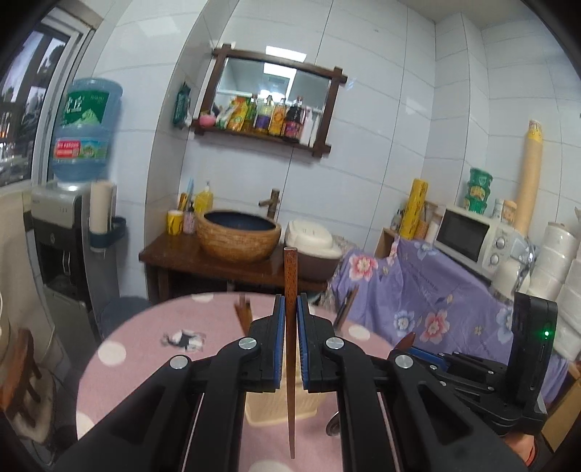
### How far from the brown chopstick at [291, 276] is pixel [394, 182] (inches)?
56.6 in.

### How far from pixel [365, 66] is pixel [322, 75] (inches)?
13.1 in.

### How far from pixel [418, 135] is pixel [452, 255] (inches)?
34.2 in.

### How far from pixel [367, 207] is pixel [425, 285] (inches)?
24.3 in.

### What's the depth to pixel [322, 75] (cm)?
100.0 cm.

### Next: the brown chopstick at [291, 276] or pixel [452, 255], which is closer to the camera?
The brown chopstick at [291, 276].

